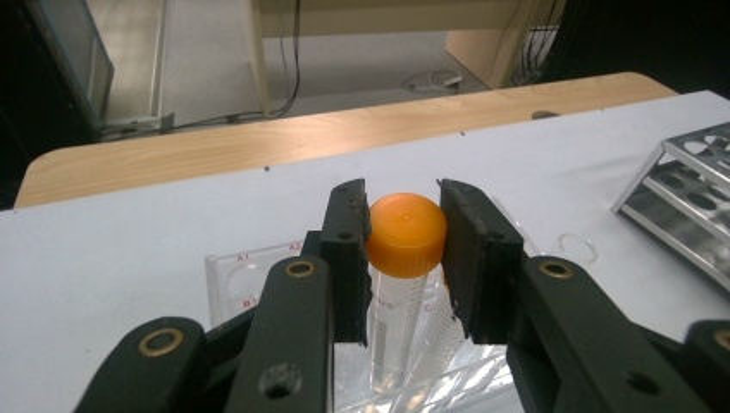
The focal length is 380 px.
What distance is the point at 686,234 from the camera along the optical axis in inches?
10.82

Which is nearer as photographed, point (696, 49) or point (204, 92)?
point (696, 49)

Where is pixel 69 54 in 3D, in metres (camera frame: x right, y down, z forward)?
(-0.939, -0.487, 1.180)

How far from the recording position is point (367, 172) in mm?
329

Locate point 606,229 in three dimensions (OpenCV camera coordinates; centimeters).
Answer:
(19.8, 1.9, 30.3)

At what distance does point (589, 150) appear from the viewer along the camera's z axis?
38.2 cm

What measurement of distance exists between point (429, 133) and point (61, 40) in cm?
128.6

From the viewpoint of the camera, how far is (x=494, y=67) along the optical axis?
1.747m

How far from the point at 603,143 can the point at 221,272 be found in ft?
1.286

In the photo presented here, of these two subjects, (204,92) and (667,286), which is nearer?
(667,286)

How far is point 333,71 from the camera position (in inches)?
74.94

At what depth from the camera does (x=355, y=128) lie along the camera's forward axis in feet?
1.354

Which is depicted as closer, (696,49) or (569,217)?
(569,217)

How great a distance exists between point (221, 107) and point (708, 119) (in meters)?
1.617

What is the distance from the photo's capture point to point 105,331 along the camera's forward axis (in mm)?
213

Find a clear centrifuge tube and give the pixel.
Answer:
(396, 284)

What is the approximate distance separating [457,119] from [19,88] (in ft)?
4.012

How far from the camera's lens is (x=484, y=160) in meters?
0.355
